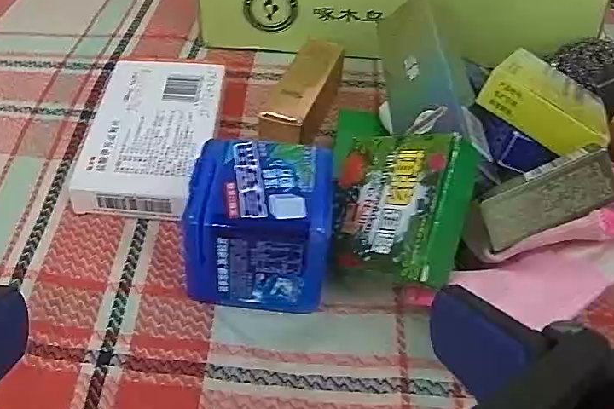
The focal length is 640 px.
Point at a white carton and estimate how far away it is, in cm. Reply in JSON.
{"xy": [150, 135], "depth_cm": 32.9}
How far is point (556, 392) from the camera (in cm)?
7.3
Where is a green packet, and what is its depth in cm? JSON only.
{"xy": [398, 208], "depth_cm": 24.6}
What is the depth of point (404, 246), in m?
0.236
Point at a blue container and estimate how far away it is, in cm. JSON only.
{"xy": [257, 225], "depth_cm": 23.7}
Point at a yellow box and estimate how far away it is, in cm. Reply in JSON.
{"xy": [543, 101], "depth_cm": 26.9}
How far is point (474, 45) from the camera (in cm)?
40.0
